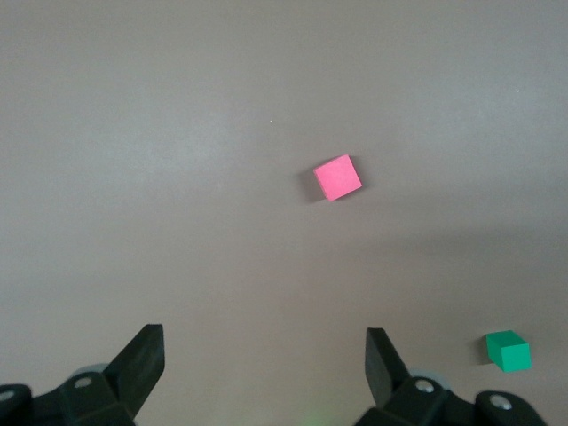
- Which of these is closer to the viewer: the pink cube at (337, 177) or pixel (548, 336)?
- The pink cube at (337, 177).
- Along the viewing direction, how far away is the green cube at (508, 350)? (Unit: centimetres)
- 61.1 centimetres.
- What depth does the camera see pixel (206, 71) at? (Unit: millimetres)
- 604 millimetres.
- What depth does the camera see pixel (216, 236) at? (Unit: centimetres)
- 64.7 centimetres.
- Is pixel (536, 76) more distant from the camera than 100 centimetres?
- No.
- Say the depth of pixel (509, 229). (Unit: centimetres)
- 62.9 centimetres.
